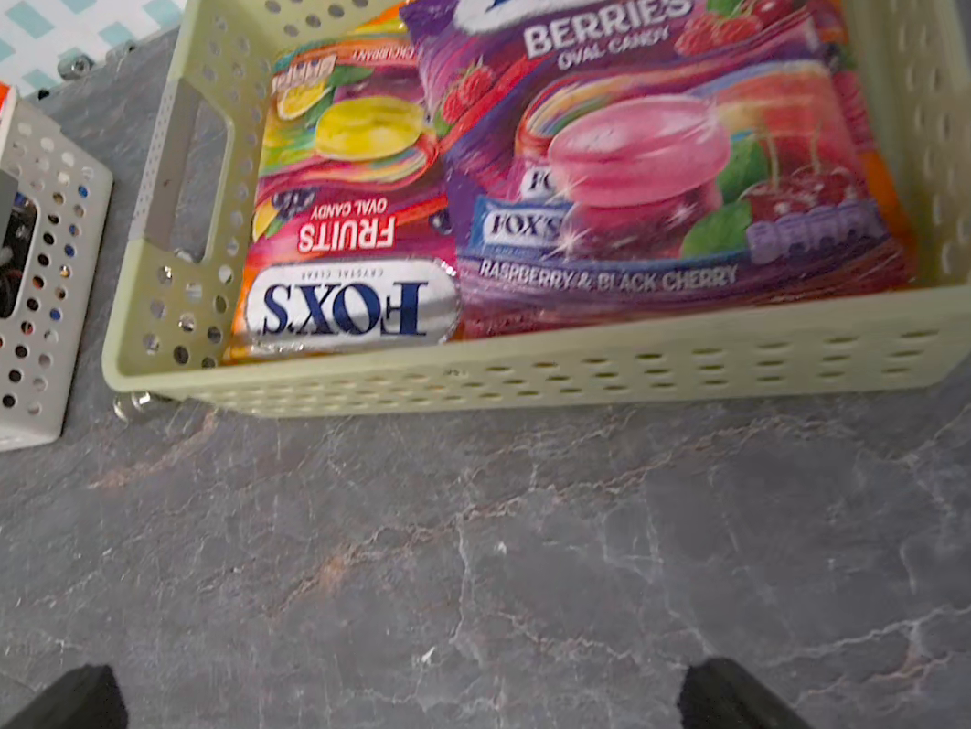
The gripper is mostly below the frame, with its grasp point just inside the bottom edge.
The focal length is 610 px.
Question: Which way is the pale yellow-green perforated plastic basket @ (580, 386), left or right of the gripper jaws?
Answer: right

Question: Along the direction of approach, how far does the pale yellow-green perforated plastic basket @ (580, 386) lie ahead of the tips, in mm? Just the number.
Answer: 124

